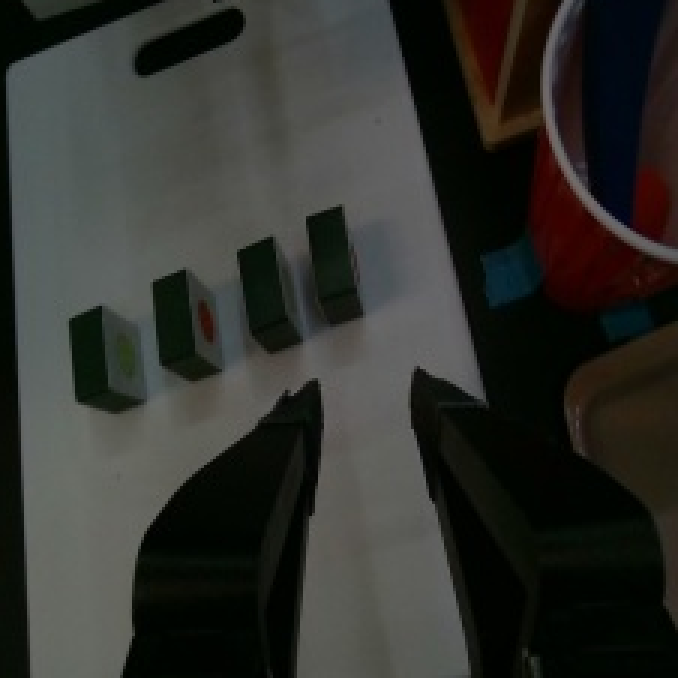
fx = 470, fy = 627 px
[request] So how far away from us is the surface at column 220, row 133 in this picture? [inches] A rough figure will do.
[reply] about 11 inches
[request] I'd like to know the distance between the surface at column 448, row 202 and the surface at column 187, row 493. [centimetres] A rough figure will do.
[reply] about 20 centimetres
